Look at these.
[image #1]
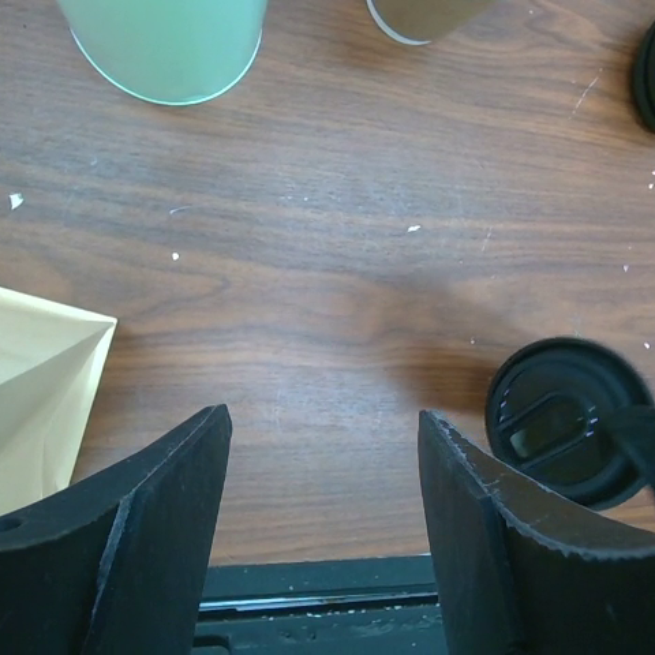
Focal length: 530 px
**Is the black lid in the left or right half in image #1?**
right

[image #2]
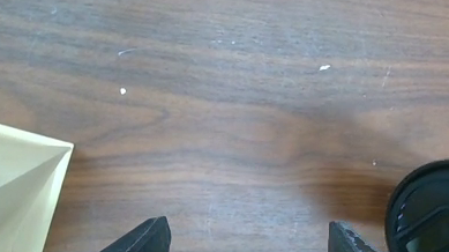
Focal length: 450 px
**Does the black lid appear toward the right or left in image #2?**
right

